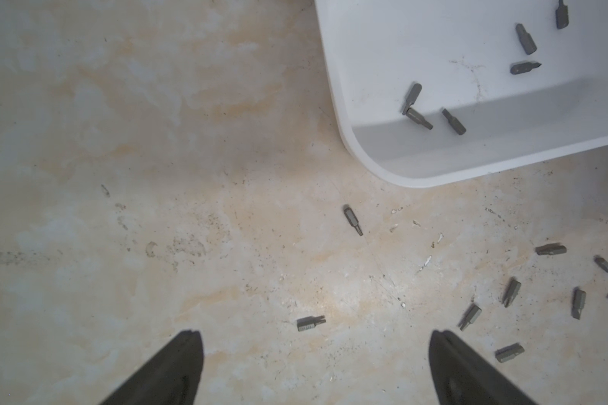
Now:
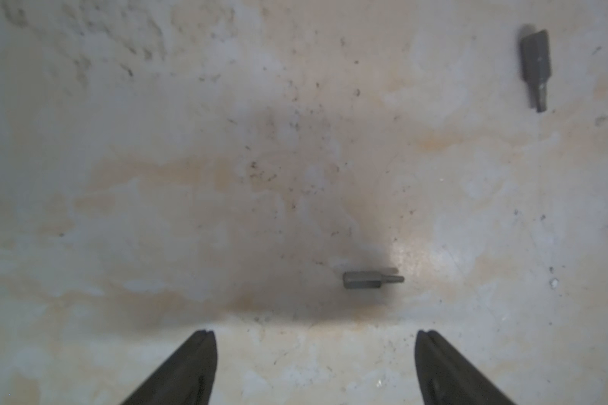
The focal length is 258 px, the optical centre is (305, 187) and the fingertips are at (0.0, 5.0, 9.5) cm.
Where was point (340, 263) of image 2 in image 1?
[295, 319]
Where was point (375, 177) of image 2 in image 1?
[300, 277]
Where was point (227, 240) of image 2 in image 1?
[241, 320]
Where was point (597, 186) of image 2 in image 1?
[403, 256]
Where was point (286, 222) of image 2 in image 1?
[266, 306]
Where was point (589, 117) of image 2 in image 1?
[386, 229]
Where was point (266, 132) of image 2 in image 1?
[250, 271]
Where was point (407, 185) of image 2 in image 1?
[315, 277]
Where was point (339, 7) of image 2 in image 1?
[268, 219]
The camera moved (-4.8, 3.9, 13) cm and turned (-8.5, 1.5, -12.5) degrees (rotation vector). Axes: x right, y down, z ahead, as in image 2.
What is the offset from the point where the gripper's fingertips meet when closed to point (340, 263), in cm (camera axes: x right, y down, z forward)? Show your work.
Same point in image 1: (295, 319)
Lens distortion: small
Corrected for the turn = (295, 319) rotated by (8.5, -1.5, 12.5) degrees = (266, 269)
Shift in x = 266 − 340 = -74 px
Pixels from centre = 266 − 305 = -39 px
Depth = (focal length × move right − pixels from centre × move ahead) / shift = (258 × (-4.8) − (-39) × 13) / (-74) = (-1238.4 − (-507)) / (-74) = -731.4 / (-74) = 9.9 cm
Right of the camera ≈ 1.4 cm
Down from the camera ≈ 2.7 cm
Offset = (right, down, depth) − fingertips = (1.4, 2.7, 9.9) − (0.0, 5.0, 9.5) = (1.4, -2.3, 0.4) cm
If I closed now, would that point be between the fingertips? no
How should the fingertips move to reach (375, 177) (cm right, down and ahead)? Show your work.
Same point in image 1: (300, 277)
Lens distortion: small
Corrected for the turn = (300, 277) rotated by (8.5, -1.5, 12.5) degrees = (279, 233)
Shift in x = 279 − 375 = -96 px
Pixels from centre = 279 − 305 = -26 px
Depth = (focal length × move right − pixels from centre × move ahead) / shift = (258 × (-4.8) − (-26) × 13) / (-96) = (-1238.4 − (-338)) / (-96) = -900.4 / (-96) = 9.4 cm
Right of the camera = (x − centre x) × depth / focal length = (375 − 305) × 9.4 / 258 = 2.6 cm
Down from the camera = (y − centre y) × depth / focal length = (177 − 187) × 9.4 / 258 = -0.4 cm
Offset = (right, down, depth) − fingertips = (2.6, -0.4, 9.4) − (0.0, 5.0, 9.5) = (2.6, -5.4, -0.1) cm
If I closed now, would that point be between the fingertips? no
